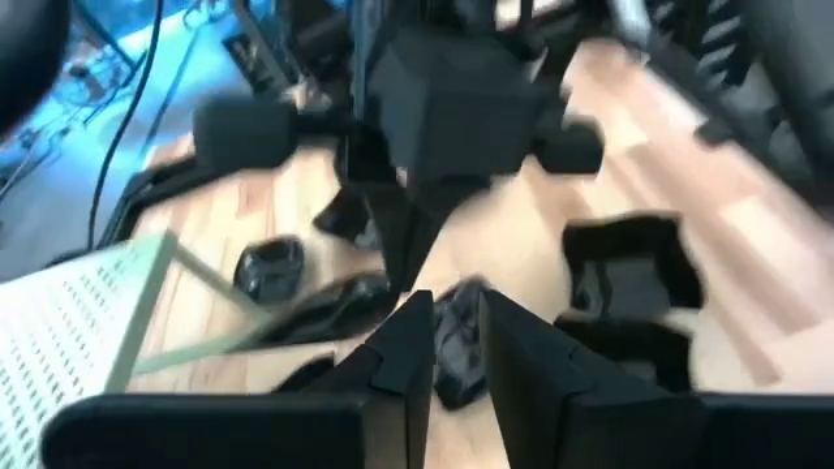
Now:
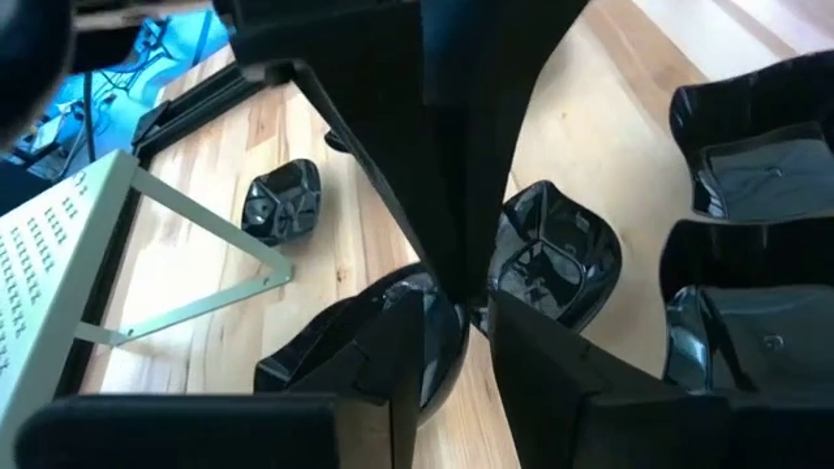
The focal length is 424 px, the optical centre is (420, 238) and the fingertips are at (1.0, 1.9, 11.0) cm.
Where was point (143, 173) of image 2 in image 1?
[176, 242]
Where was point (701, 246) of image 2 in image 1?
[575, 331]
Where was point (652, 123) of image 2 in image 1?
[552, 239]
